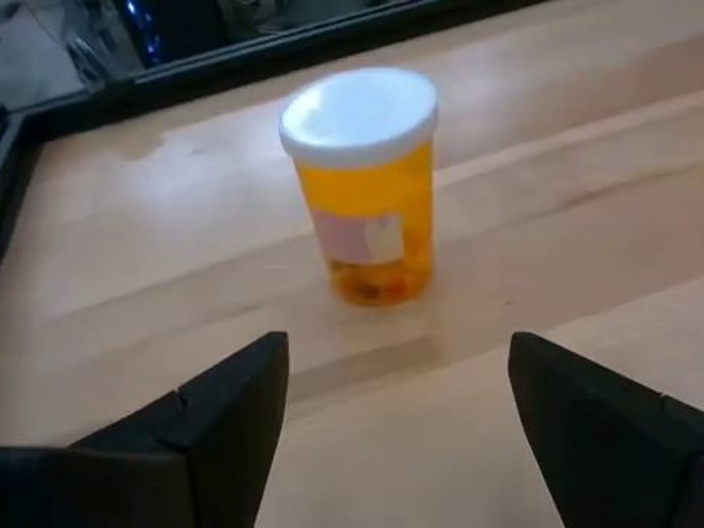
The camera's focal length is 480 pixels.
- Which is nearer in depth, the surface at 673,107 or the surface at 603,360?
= surface at 603,360
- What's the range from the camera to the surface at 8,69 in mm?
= 2531
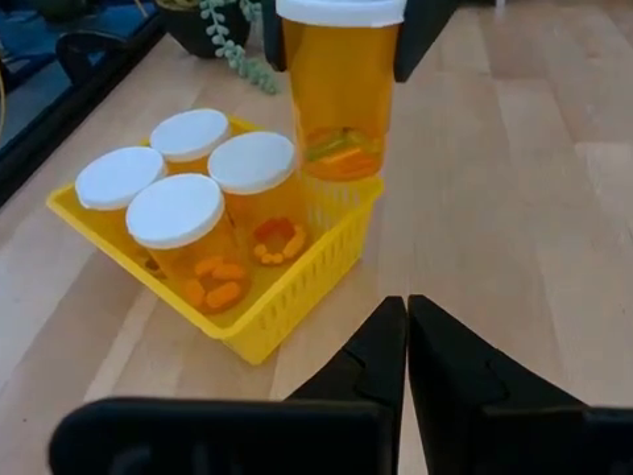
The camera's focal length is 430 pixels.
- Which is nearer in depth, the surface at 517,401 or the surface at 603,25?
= surface at 517,401
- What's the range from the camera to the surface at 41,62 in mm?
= 2756
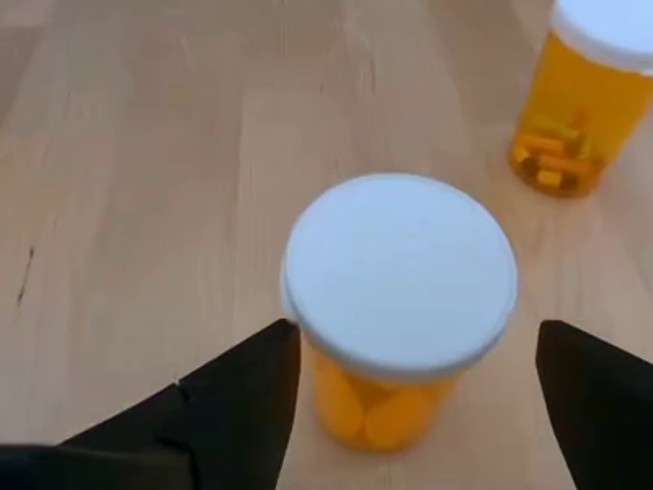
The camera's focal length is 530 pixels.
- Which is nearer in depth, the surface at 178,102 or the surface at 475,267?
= surface at 475,267
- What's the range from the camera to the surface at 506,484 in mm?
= 138
